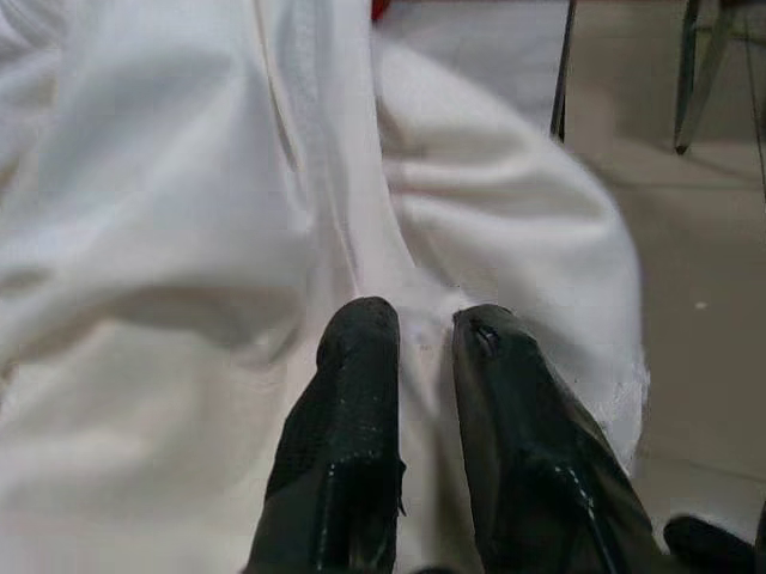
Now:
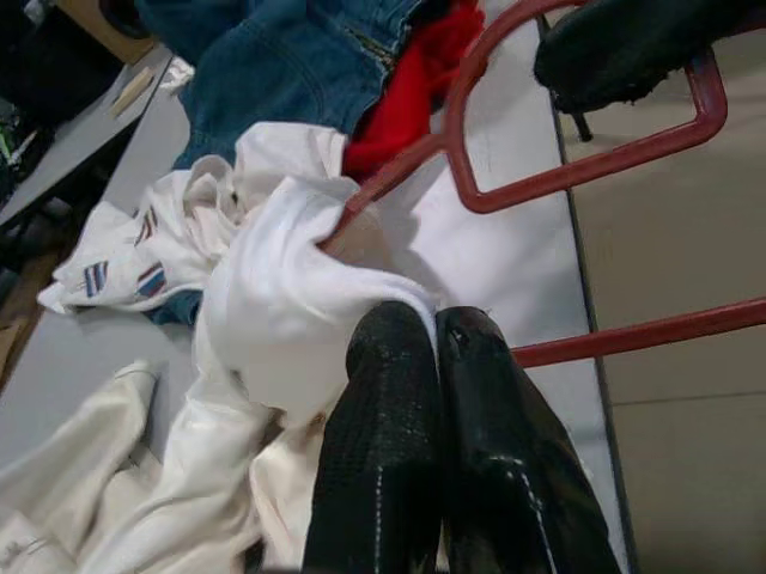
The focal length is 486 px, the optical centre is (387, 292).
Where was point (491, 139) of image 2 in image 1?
[469, 44]
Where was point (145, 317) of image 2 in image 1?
out of view
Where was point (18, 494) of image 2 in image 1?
out of view
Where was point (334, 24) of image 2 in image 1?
out of view
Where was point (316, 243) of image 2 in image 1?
moved
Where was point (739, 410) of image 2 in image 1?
hidden
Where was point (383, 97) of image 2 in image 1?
out of view
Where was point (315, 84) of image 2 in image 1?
out of view
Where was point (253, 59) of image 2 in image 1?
out of view
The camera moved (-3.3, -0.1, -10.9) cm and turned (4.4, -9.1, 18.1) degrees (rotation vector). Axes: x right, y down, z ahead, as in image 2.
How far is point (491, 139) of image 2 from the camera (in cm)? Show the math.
Same point in image 1: (469, 44)
Lens distortion: small
Without the rotation = (469, 44) rotated by (-4.4, 9.1, -18.1) degrees = (469, 58)
Disparity in y = 58 − 139 = -81 px
Pixels from centre = 58 − 292 = -234 px
Depth = (focal length × move down − pixels from centre × move ahead) / disparity = (486 × (-0.1) − (-234) × (-10.9)) / (-81) = (-48.6 − 2550.6) / (-81) = -2599.2 / (-81) = 32.1 cm
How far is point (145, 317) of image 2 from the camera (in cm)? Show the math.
Same point in image 1: out of view, so can't triangulate
Depth ≈ 47.7 cm
